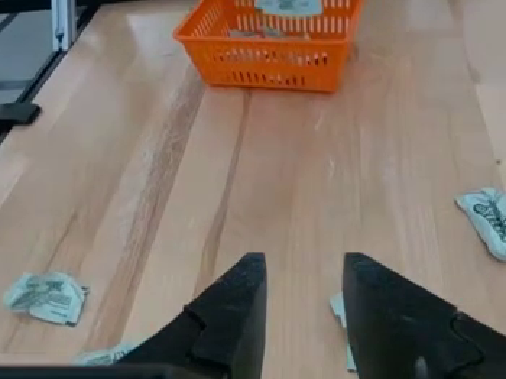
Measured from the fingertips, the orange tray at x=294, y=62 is 12.0 in away.
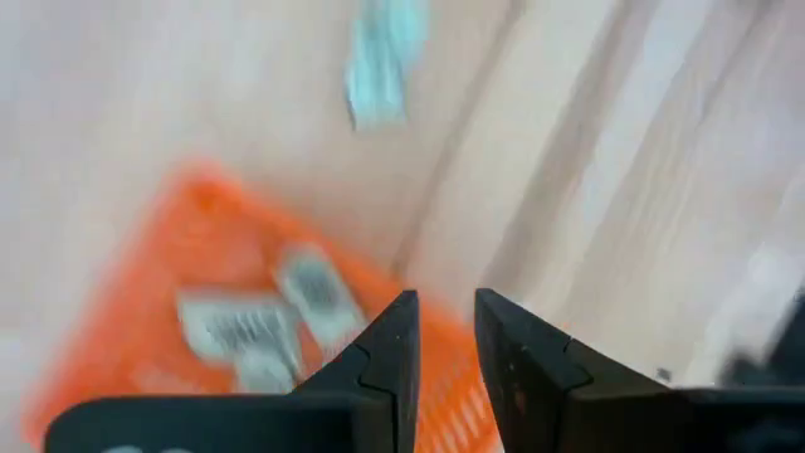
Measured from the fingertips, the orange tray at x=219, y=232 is 5.0 in away.
